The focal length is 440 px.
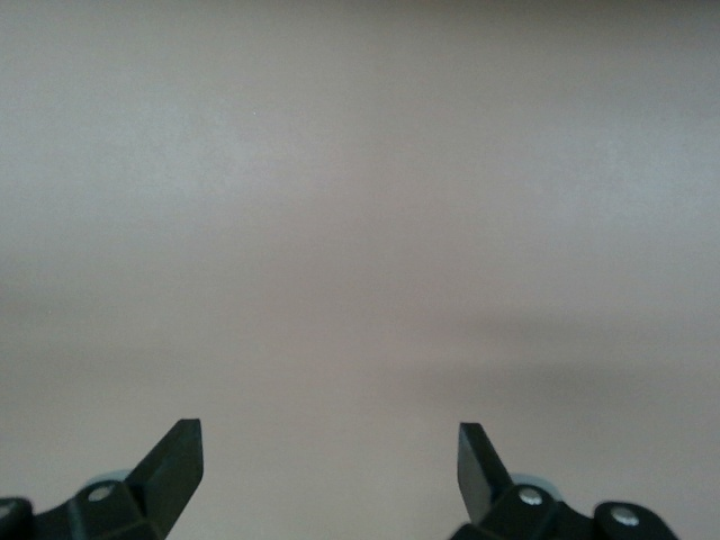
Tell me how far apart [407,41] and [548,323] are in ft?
1.283

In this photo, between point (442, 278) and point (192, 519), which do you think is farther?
point (192, 519)

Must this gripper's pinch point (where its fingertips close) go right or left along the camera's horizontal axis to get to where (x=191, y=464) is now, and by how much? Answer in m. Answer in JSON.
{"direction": "left", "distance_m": 0.045}

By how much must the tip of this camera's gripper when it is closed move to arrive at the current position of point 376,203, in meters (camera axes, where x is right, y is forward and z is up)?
(0.028, 0.380, 0.145)

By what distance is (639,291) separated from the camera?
1.810 ft

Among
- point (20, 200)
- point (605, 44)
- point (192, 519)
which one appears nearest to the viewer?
point (605, 44)

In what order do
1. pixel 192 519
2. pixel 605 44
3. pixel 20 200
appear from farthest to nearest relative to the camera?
pixel 192 519 > pixel 20 200 > pixel 605 44

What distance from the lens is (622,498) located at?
0.583 meters

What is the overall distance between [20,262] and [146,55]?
1.020ft

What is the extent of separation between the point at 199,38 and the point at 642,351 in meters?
0.681

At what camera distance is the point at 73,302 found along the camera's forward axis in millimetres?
564

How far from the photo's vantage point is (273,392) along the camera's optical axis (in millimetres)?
576

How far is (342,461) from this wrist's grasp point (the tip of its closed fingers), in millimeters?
465

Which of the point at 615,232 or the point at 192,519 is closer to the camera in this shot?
the point at 615,232

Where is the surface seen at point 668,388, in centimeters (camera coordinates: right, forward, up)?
(40.3, 56.7, -15.4)

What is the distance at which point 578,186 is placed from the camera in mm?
536

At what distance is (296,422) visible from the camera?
580 millimetres

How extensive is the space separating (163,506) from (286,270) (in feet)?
1.458

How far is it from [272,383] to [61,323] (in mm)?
289

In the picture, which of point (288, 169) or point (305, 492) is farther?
point (305, 492)

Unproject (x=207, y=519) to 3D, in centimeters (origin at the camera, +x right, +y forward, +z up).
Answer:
(-21.5, 59.7, -34.2)

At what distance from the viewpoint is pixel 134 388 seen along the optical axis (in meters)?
0.578

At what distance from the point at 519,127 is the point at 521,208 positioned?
0.322 ft

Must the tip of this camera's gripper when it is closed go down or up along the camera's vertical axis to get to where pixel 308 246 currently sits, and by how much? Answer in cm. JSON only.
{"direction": "up", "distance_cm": 9.1}

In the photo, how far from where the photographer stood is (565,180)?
53.5 centimetres

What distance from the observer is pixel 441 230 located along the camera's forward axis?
0.547 metres

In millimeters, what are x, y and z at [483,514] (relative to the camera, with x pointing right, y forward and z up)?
(32, 116, -65)
